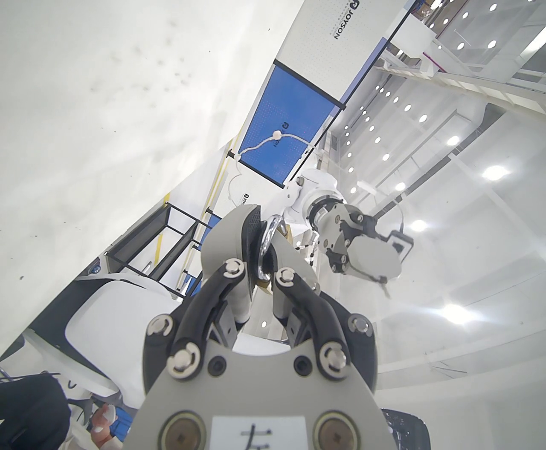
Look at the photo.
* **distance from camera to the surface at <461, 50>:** 7.805 meters
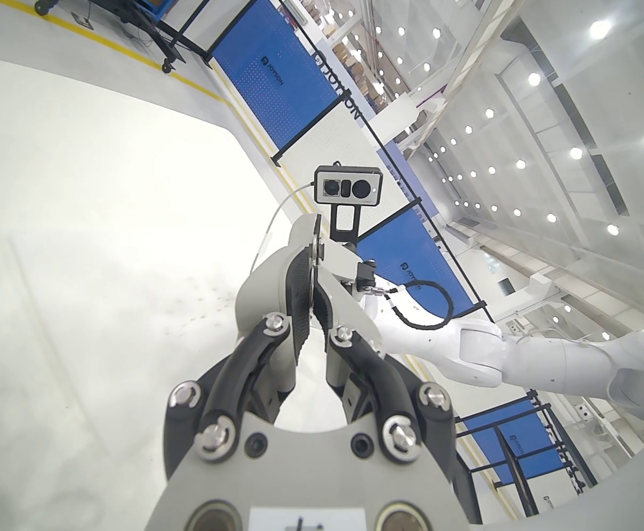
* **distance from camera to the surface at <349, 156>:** 2.978 meters
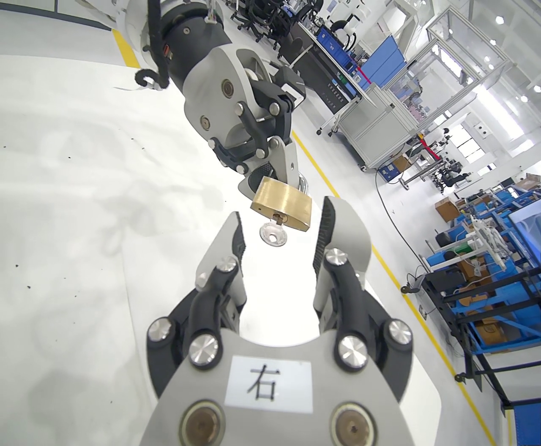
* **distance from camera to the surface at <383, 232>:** 2.407 meters
